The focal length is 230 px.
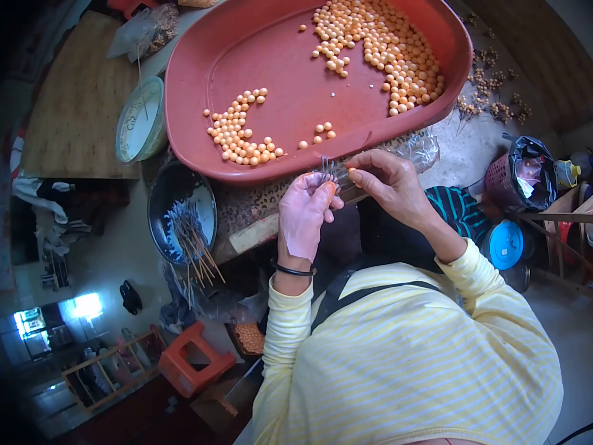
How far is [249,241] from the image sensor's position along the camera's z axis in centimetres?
39.9

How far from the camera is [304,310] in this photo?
12.67 inches

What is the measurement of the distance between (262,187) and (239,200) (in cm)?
5.0

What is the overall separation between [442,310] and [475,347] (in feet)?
0.22

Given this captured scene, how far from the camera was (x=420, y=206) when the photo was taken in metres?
0.25

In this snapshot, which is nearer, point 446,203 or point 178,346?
point 446,203

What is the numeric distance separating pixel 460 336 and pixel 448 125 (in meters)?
0.80

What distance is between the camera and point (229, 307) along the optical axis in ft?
2.60

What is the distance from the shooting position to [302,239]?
0.28 meters

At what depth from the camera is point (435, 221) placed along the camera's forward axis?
252mm

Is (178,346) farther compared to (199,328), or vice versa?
(199,328)

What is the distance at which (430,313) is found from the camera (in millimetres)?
211

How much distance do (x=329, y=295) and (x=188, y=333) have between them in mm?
977

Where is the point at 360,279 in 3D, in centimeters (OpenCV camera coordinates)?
(9.8, 8.9, 33.7)

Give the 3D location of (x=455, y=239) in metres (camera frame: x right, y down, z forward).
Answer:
(0.213, 0.023, 0.253)

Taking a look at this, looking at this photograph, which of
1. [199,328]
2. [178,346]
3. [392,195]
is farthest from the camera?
[199,328]

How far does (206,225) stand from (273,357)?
0.882ft

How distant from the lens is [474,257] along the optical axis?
254 millimetres

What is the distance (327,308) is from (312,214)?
6.27 inches

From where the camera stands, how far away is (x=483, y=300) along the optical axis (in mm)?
237

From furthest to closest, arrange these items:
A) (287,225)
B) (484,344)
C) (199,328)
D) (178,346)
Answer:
(199,328) → (178,346) → (287,225) → (484,344)

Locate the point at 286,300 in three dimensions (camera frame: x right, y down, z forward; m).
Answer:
(-0.014, 0.104, 0.294)
